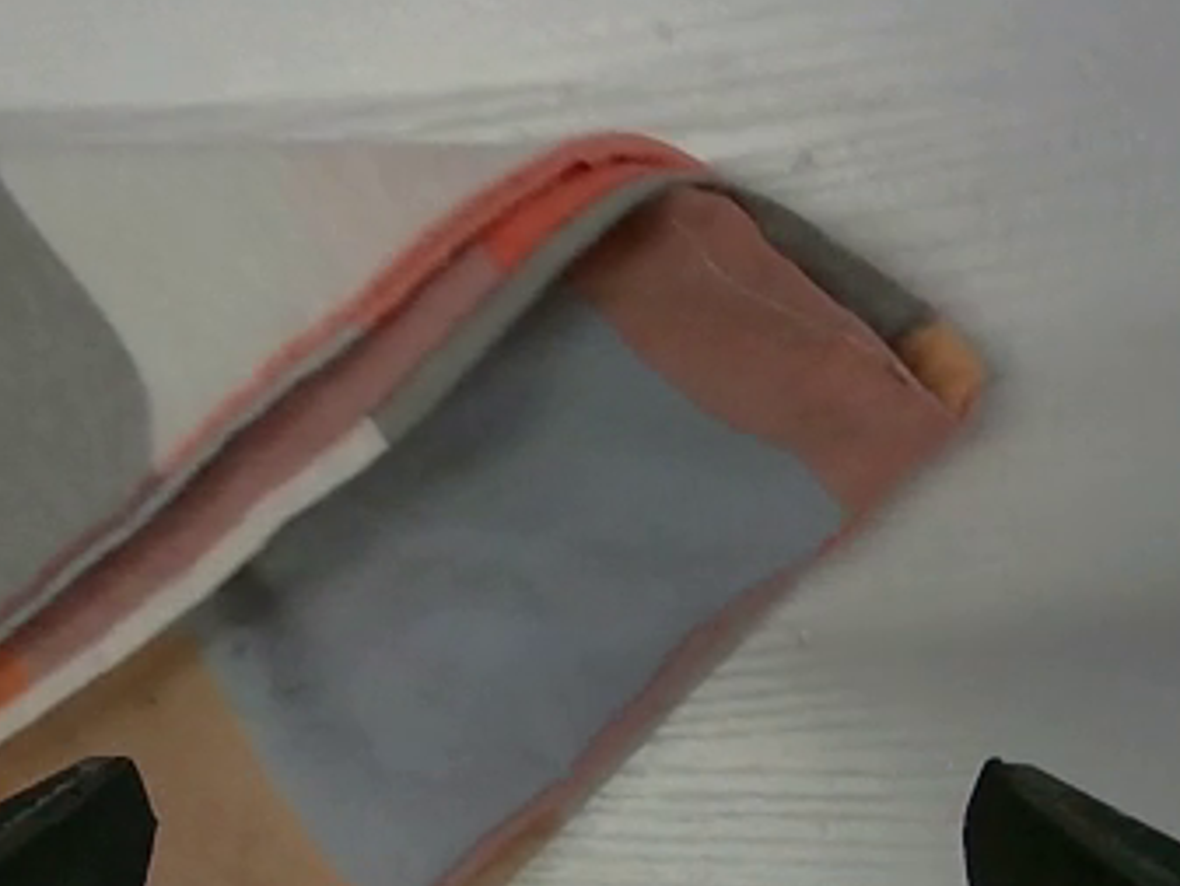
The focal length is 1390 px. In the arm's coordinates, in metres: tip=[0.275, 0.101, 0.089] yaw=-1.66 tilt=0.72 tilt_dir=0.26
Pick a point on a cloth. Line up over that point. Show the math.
Cloth: at (502, 443)
Where the gripper would land: (701, 638)
Error right in the picture ≈ -0.032 m
Error up in the picture ≈ 0.031 m
Picture right, in the arm's axes = (cos(yaw), sin(yaw)) = (cos(-1.66), sin(-1.66)) = (-0.089, -0.996)
Picture up, in the arm's axes = (-sin(yaw), cos(yaw)) = (0.996, -0.089)
Move = error right × picture right + error up × picture up = -0.032 × (-0.089, -0.996) + 0.031 × (0.996, -0.089) = (0.034, 0.029) m
Target = tip + move = (0.275, 0.101) + (0.034, 0.029) = (0.309, 0.130) m
Length of the move = √(0.034² + 0.029²) = 0.045 m
Lined up before moving (within 0.02 m)? 0.045 ≥ 0.02, so no
